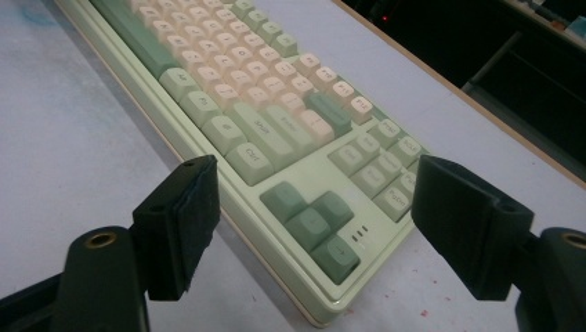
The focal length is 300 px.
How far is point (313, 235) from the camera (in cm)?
14.4
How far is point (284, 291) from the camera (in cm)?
14.8
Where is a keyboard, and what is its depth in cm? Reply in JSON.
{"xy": [241, 97], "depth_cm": 19.5}
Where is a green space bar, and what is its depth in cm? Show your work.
Position in the image: (158, 58)
Endpoints: (124, 42), (143, 26)
Size in pixels = sqrt((143 - 124)^2 + (42 - 26)^2) = 25 px
Real size ≈ 1.7 cm
Depth = focal length * real size / size in pixels = 300 * 1.7 / 25 = 20.4 cm
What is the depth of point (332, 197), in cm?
16.4
